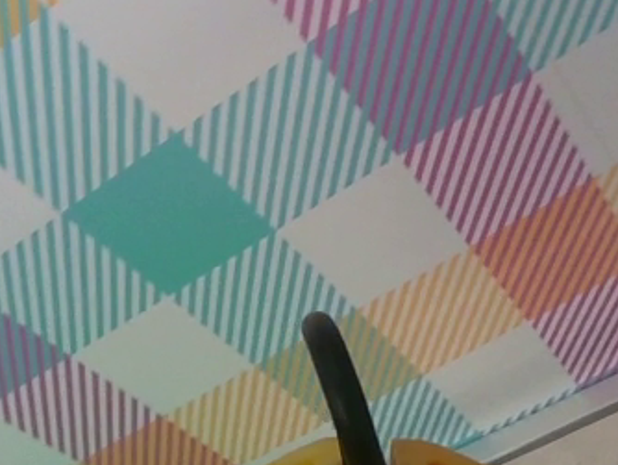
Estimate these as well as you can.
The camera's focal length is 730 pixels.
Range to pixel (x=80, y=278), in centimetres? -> It's 46.0 centimetres away.
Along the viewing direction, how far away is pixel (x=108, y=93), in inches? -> It's roughly 15.0 inches from the lens.
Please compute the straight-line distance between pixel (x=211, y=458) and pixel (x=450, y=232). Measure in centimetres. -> Approximately 27.8 centimetres.
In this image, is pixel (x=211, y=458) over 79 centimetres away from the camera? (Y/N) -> N
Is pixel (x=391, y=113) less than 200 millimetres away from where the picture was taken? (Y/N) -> N
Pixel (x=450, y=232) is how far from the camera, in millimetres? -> It's 453 millimetres away.
